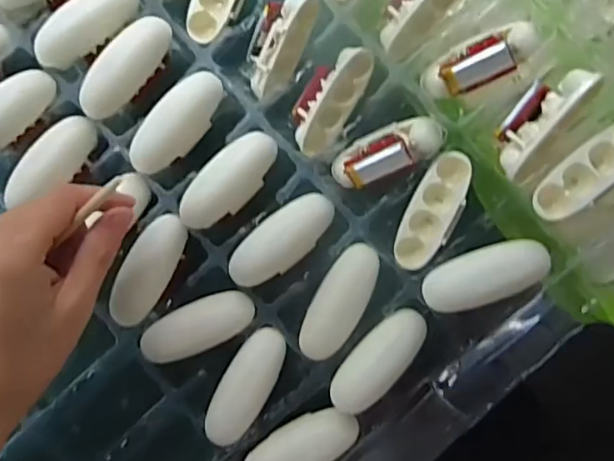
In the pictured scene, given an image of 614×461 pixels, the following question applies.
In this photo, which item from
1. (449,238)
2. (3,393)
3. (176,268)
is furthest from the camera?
(176,268)

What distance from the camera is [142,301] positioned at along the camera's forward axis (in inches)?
12.76

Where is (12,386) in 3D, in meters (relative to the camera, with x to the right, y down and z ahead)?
(-0.128, 0.067, 0.252)

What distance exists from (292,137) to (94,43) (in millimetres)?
130

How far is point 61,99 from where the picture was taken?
339mm

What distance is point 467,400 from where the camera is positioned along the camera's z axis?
304 millimetres

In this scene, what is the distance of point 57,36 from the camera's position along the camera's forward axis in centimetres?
33.0

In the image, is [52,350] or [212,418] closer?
[52,350]

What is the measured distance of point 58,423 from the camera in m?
0.349

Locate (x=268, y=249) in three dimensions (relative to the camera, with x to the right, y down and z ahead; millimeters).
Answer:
(-21, 11, 319)

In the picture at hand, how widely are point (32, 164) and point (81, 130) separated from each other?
34mm

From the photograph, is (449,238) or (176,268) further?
(176,268)

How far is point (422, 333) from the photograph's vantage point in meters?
0.316

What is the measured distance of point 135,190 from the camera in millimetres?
335

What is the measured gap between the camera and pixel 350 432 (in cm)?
30.9

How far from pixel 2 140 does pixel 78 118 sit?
0.152 feet

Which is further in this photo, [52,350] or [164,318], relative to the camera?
[164,318]

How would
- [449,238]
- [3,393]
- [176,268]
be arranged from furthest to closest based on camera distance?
[176,268], [449,238], [3,393]

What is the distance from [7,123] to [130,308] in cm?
13.1

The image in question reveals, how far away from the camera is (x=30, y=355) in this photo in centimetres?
25.3

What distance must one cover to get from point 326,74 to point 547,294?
0.537ft

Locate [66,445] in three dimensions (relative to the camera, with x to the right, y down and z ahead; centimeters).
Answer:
(-14.3, 12.8, 34.6)

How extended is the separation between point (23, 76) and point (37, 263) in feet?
0.453
